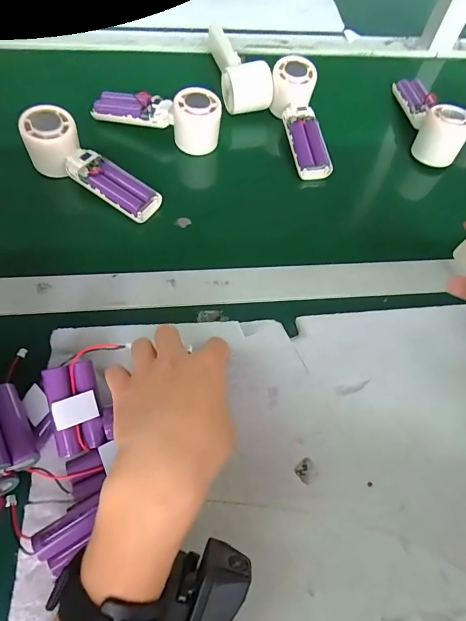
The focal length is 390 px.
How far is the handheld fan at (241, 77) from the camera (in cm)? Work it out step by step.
Opposite edges: (214, 24), (238, 114)
Real size ≈ 13.0 cm
Size in the image = √((238 − 214)² + (114 − 24)²) = 93 px
Depth = focal length × real size ÷ size in the image = 390 × 13.0 ÷ 93 = 54.5 cm
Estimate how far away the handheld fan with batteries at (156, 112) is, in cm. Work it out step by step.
Opposite edges: (95, 100), (217, 146)
Real size ≈ 16.0 cm
Size in the image = √((217 − 95)² + (146 − 100)²) = 130 px
Depth = focal length × real size ÷ size in the image = 390 × 16.0 ÷ 130 = 48.0 cm
